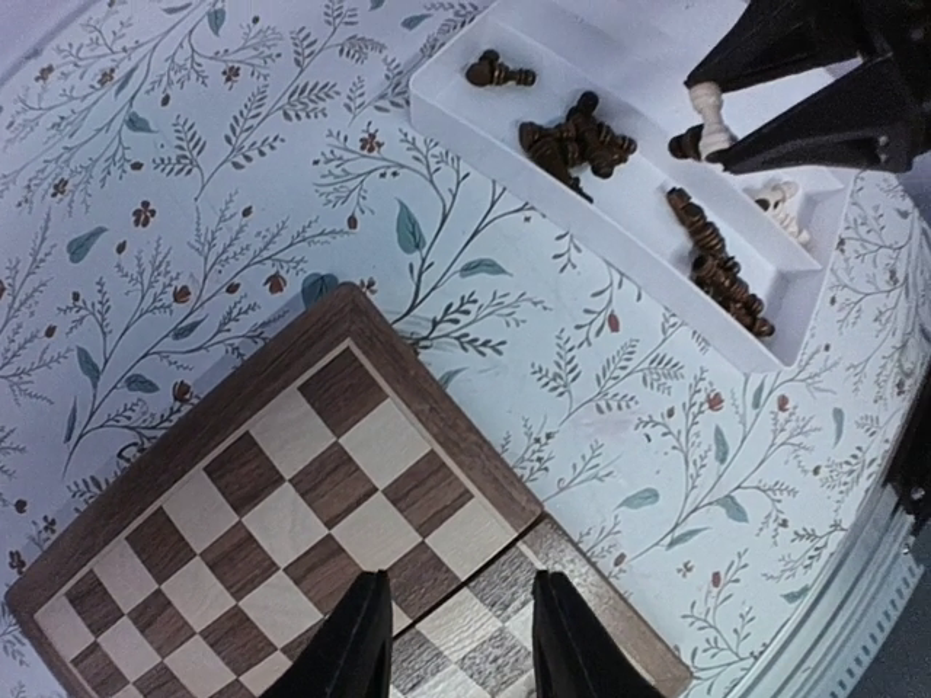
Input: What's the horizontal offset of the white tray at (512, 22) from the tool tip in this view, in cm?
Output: Approximately 3.3 cm right.
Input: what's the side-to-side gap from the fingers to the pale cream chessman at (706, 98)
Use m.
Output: 0.093 m right, roughly.
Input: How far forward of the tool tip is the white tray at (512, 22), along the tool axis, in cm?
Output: About 29.2 cm, forward only.
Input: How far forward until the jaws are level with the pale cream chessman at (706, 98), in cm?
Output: 12.2 cm ahead.
